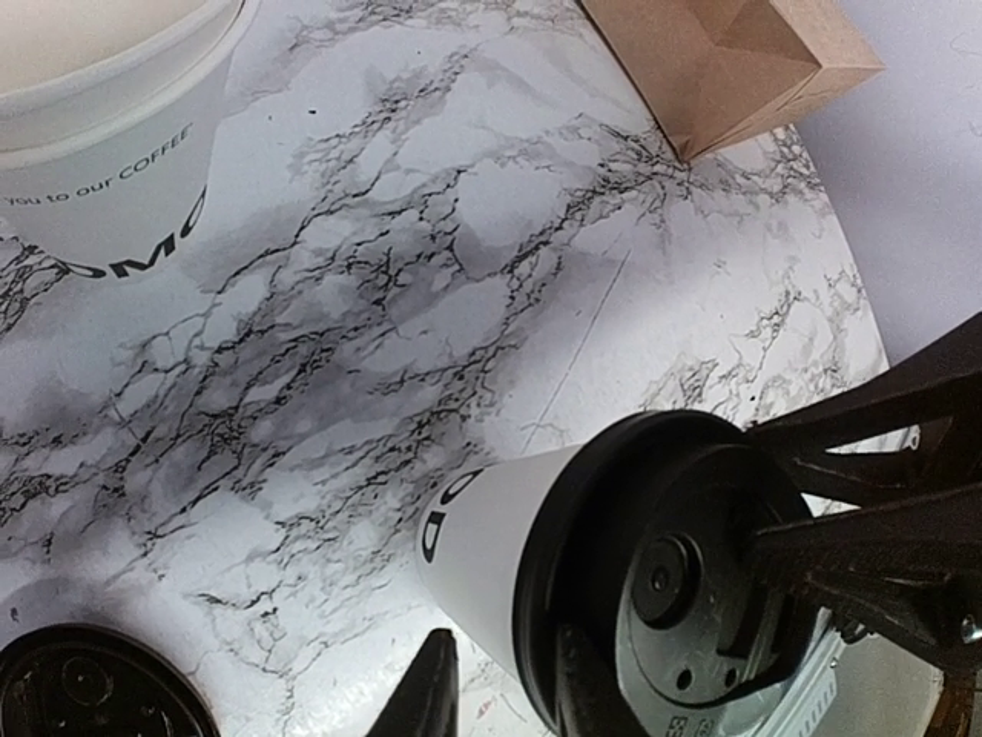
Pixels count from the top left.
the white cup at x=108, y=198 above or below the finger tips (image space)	Above
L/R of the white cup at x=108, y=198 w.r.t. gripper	Left
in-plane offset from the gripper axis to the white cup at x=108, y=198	8.8 centimeters left / 8.7 centimeters up
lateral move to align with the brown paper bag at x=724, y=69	13.6 centimeters right
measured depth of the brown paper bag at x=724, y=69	26.0 centimeters
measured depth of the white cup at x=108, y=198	8.8 centimeters
